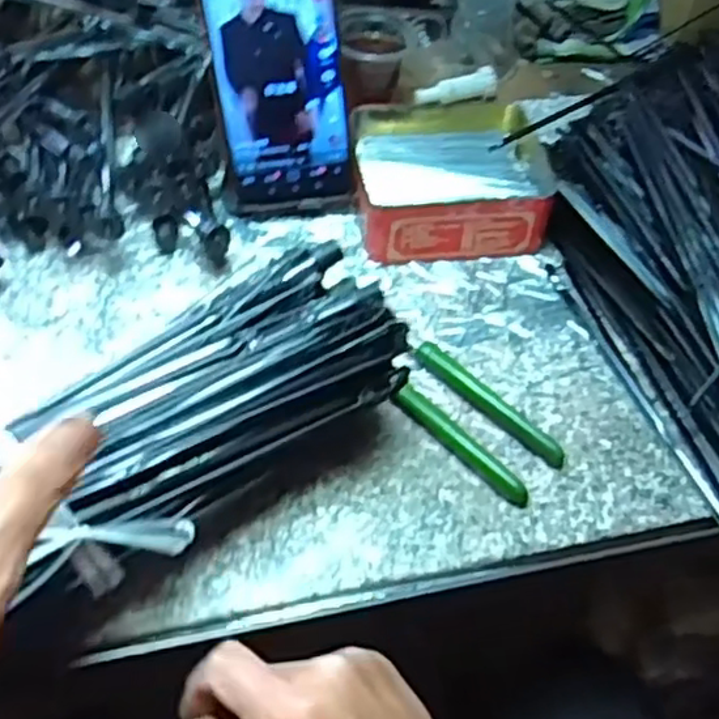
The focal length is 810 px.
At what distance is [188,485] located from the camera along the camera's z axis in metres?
0.353

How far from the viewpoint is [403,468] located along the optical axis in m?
0.433

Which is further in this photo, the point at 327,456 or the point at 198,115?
the point at 198,115

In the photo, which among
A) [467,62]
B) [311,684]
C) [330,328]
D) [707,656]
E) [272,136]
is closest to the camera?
[311,684]

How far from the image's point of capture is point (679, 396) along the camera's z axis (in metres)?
0.463

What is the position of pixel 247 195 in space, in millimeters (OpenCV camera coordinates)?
(-72, -106, 518)

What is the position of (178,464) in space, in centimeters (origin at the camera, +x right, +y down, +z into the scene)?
(-7.6, 4.4, 34.5)

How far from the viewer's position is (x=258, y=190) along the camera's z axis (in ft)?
1.691

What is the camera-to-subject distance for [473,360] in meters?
0.475

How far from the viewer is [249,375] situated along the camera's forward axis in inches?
14.16

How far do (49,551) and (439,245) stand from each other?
0.968 ft

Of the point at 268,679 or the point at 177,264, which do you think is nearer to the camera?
the point at 268,679

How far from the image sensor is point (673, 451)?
446mm

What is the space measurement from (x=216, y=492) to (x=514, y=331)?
0.214 meters

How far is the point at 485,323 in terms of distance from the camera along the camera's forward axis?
0.491m

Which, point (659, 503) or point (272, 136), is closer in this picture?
point (659, 503)

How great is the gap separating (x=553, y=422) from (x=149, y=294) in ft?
0.822

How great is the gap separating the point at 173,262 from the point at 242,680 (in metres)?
0.278

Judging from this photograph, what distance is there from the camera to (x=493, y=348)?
1.580 ft

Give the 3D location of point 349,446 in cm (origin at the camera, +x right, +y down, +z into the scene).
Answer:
(-0.5, 4.7, 44.2)

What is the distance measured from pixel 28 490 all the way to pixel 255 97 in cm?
31.0

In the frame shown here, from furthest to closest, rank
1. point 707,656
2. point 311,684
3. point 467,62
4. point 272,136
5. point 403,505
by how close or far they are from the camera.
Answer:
1. point 707,656
2. point 467,62
3. point 272,136
4. point 403,505
5. point 311,684
